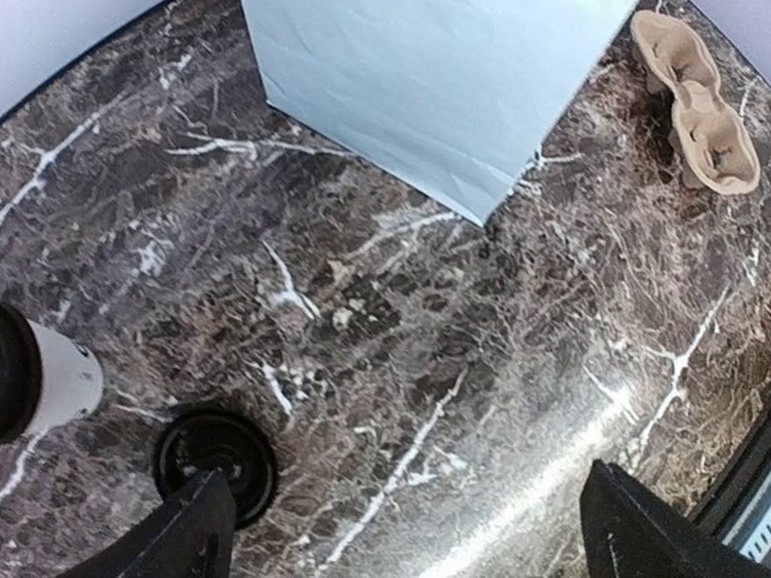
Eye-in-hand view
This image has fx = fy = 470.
Prompt: If you had to point to where the black lid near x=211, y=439 is, would you point left or right of centre?
1: left 2: right
Response: 1

Prompt: Would you be wrong to say the black lid is in neither the centre nor the right of the picture?
1: no 2: yes
Response: 1

